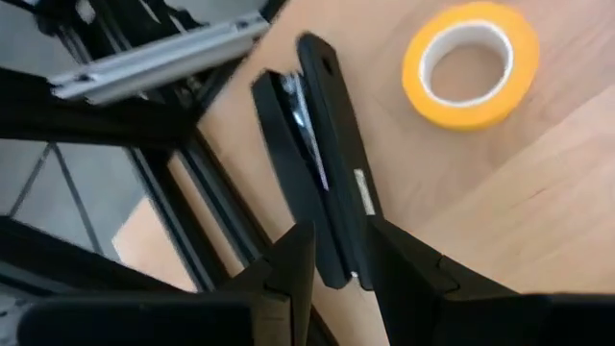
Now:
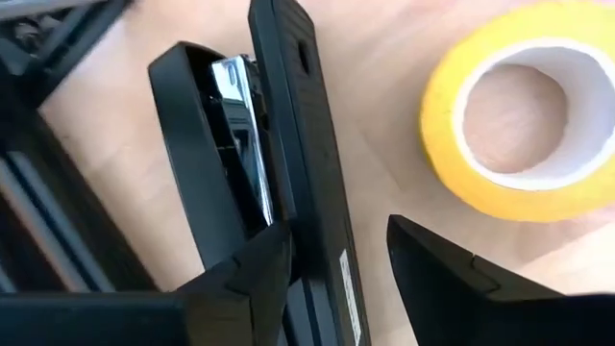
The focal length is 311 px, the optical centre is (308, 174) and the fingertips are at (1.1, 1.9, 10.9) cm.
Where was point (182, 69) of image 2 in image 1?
[268, 85]
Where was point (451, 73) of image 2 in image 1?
[413, 52]
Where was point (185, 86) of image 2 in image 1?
[270, 95]
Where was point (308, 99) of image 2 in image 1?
[332, 88]
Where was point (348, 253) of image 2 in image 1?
[364, 171]
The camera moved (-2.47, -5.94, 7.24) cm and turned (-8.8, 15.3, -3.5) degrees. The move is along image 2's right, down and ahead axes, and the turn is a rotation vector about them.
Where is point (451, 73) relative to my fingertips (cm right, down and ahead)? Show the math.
In image 1: (413, 52)
Lens distortion: small
With the camera's turn undone = (413, 52) rotated by (8.8, -15.3, 3.5) degrees = (339, 6)
Parallax in x = 339 − 451 = -112 px
Pixels from centre = 339 − 308 = 31 px
Depth = (focal length × move right − pixels from centre × move ahead) / parallax = (311 × (-2.47) − 31 × 7.24) / (-112) = (-768.17 − 224.44) / (-112) = -992.61 / (-112) = 8.9 cm
Right of the camera = (x − centre x) × depth / focal length = (451 − 308) × 8.9 / 311 = 4.1 cm
Down from the camera = (y − centre y) × depth / focal length = (73 − 174) × 8.9 / 311 = -2.9 cm
Offset = (right, down, depth) − fingertips = (4.1, -2.9, 8.9) − (1.1, 1.9, 10.9) = (3.0, -4.8, -2.0) cm
Between the fingers? no
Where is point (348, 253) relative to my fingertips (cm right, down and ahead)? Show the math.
In image 1: (364, 171)
Lens distortion: small
With the camera's turn undone = (364, 171) rotated by (8.8, -15.3, 3.5) degrees = (282, 124)
Parallax in y = 124 − 253 = -129 px
Pixels from centre = 124 − 174 = -50 px
Depth = (focal length × move down − pixels from centre × move ahead) / parallax = (311 × (-5.94) − (-50) × 7.24) / (-129) = (-1847.34 − (-362)) / (-129) = -1485.34 / (-129) = 11.5 cm
Right of the camera = (x − centre x) × depth / focal length = (348 − 308) × 11.5 / 311 = 1.5 cm
Down from the camera = (y − centre y) × depth / focal length = (253 − 174) × 11.5 / 311 = 2.9 cm
Offset = (right, down, depth) − fingertips = (1.5, 2.9, 11.5) − (1.1, 1.9, 10.9) = (0.4, 1.0, 0.6) cm
Between the fingers? maybe
